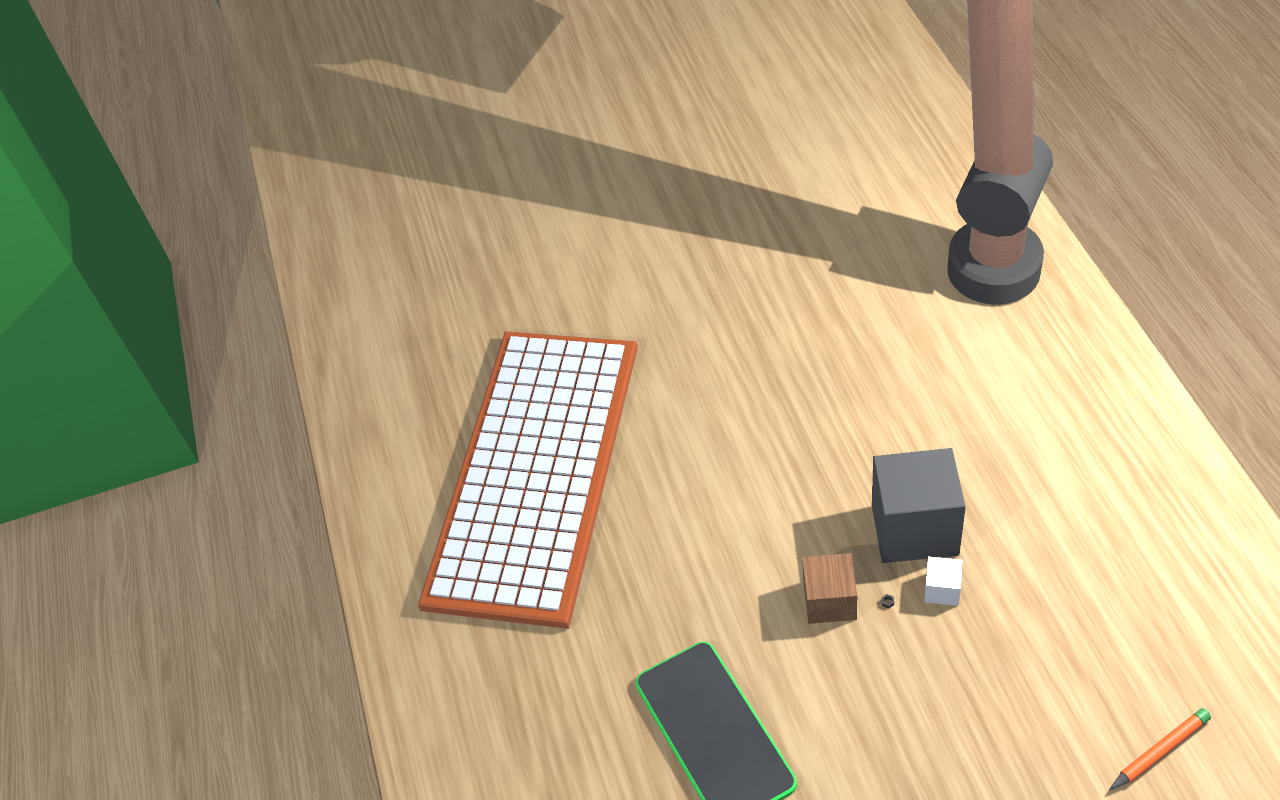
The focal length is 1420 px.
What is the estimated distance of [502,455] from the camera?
127.1cm

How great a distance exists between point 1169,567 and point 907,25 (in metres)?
0.722

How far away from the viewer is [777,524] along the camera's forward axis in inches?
47.85

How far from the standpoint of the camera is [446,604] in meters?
1.188

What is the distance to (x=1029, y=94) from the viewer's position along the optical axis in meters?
1.172

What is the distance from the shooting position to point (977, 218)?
1.263 m

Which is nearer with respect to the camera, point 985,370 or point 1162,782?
point 1162,782

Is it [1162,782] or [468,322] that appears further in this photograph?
[468,322]

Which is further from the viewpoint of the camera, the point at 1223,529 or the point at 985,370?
the point at 985,370

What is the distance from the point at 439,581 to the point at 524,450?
0.146 metres

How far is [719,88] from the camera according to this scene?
156.4 centimetres

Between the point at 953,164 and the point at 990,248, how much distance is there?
0.184 m

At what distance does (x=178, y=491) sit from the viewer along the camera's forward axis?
6.855 ft

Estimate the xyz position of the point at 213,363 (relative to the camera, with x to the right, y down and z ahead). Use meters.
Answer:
(-0.671, -0.057, 2.235)

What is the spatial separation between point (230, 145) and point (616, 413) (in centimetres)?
152.3

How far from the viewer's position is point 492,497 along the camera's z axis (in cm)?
124.5

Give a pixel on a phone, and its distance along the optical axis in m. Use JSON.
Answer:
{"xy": [714, 728], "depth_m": 1.100}

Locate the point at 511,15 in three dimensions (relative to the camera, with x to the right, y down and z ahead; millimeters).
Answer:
(-152, -456, 1684)
